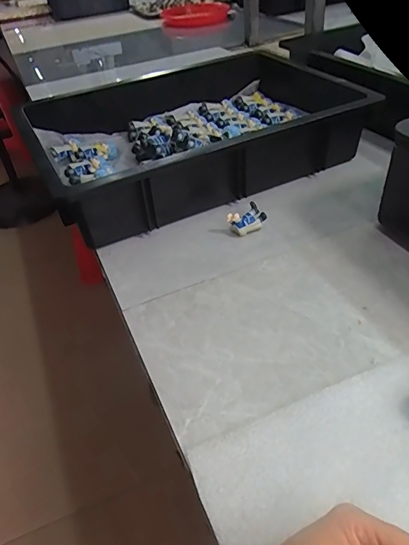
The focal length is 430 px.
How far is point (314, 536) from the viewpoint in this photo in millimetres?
220

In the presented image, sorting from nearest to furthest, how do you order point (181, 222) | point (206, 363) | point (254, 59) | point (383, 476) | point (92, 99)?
point (383, 476) → point (206, 363) → point (181, 222) → point (92, 99) → point (254, 59)

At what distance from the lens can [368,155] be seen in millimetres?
652

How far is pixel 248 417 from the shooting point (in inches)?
13.26

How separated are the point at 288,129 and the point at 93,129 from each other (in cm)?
37.5

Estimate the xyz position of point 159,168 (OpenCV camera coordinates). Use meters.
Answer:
(-0.050, -0.115, 0.478)

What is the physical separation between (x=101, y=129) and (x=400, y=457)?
676 millimetres

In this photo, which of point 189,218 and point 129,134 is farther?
point 129,134

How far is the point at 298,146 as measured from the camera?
22.19 inches

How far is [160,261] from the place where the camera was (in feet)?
1.628

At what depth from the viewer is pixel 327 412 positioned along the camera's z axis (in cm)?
33.0

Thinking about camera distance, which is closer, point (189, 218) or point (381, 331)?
point (381, 331)

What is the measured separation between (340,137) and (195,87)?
35.5 cm

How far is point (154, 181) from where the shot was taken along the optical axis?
487 millimetres

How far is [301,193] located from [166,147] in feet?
0.653

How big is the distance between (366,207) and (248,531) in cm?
41.0

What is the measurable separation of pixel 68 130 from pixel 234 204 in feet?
1.091

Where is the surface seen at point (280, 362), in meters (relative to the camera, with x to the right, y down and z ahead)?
(0.066, 0.079, 0.377)

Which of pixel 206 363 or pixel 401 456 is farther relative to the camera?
pixel 206 363

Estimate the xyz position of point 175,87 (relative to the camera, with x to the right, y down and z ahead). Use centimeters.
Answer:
(-5.4, -34.8, 80.7)

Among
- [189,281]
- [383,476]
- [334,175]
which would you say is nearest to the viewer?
[383,476]

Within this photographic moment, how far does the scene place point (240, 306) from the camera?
17.17 inches

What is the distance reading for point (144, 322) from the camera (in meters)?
0.426
